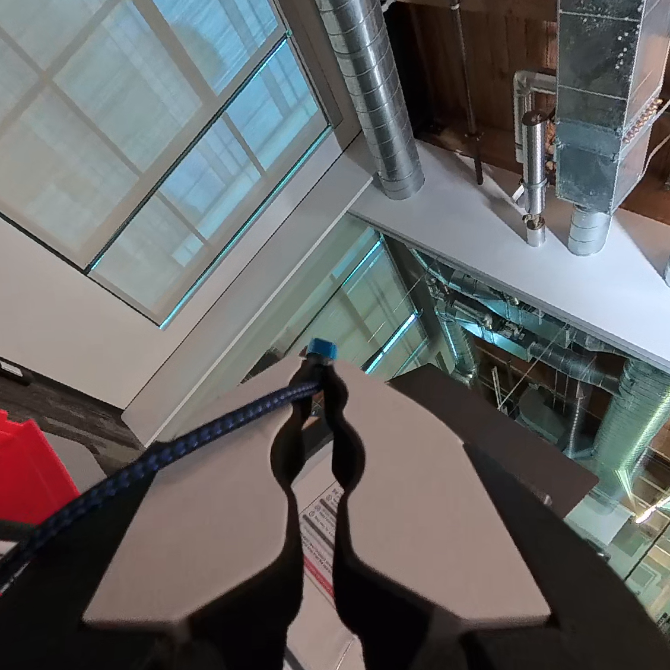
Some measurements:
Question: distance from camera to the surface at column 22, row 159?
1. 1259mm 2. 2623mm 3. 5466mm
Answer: 2

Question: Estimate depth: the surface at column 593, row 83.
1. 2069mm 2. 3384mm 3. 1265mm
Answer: 1

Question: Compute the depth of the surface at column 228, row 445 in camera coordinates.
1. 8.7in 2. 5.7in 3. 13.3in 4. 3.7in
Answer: 4

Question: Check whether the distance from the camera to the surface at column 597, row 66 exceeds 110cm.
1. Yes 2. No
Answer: 1

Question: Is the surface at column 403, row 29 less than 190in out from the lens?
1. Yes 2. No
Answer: 1

